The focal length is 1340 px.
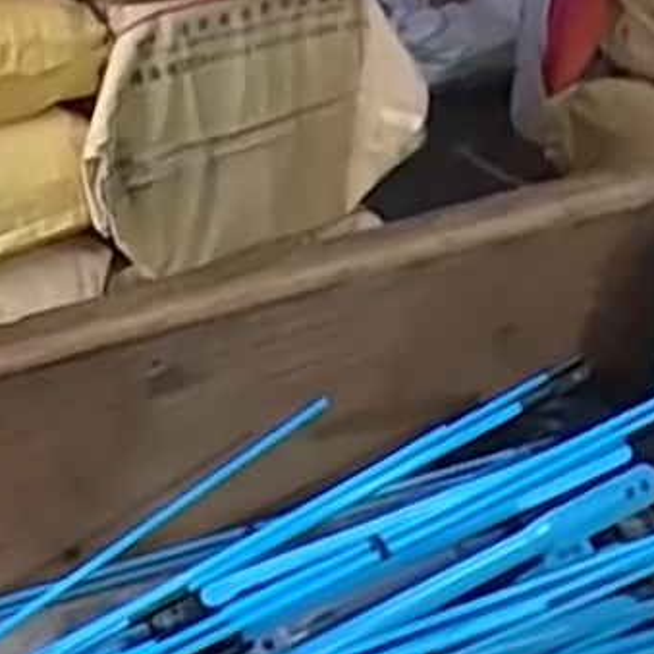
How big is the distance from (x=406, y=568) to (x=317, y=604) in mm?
28

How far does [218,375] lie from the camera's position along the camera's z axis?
43.0 cm

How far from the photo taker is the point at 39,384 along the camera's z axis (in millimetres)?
396

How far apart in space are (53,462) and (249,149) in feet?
3.579

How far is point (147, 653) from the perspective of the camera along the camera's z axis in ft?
1.149

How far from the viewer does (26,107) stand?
1338 millimetres

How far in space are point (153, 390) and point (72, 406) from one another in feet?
0.089

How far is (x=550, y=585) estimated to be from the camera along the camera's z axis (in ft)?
1.341

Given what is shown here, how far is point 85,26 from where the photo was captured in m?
1.334

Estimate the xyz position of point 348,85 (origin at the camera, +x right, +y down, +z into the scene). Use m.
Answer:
(0.023, -0.272, 1.521)

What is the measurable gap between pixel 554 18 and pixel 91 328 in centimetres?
197.8

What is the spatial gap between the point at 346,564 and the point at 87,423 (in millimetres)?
91

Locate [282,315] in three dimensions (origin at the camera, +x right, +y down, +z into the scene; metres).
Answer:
(-0.014, -0.004, 0.431)

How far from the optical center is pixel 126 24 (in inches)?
52.90

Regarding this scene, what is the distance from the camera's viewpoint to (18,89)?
51.99 inches

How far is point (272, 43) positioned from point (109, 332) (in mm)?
1081

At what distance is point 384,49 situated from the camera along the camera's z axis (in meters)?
1.478

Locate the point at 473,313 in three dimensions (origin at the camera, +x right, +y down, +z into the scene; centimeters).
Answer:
(5.0, -0.5, 47.4)
